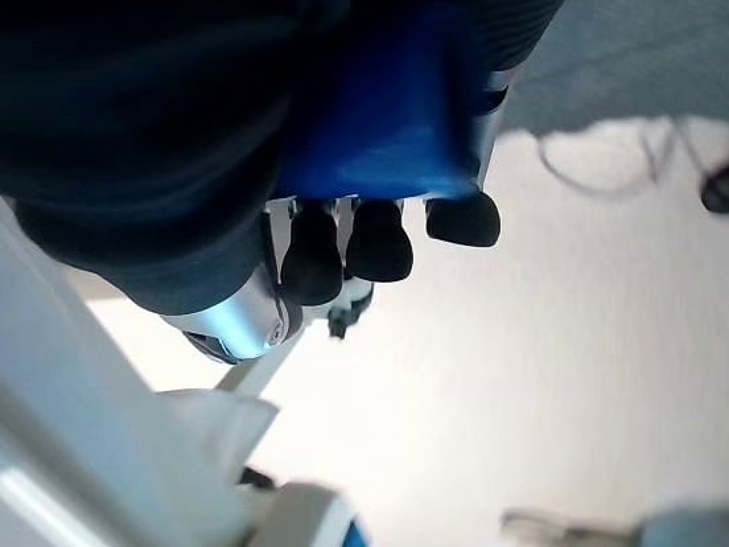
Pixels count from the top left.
In camera coordinates, the point at (214, 264) has a depth of 7.2 centimeters.
From where the picture was taken, the point at (33, 423) is about 12.3 centimeters away.
From the camera's viewpoint, the closer of the point at (48, 358) and the point at (330, 184) is the point at (330, 184).
The distance from the camera to the point at (585, 126) is 51.7 centimeters.
The point at (616, 98) has a depth from the camera of 49.7 centimeters.
The distance between the camera and the point at (233, 377) comes out to 48.7 centimeters.
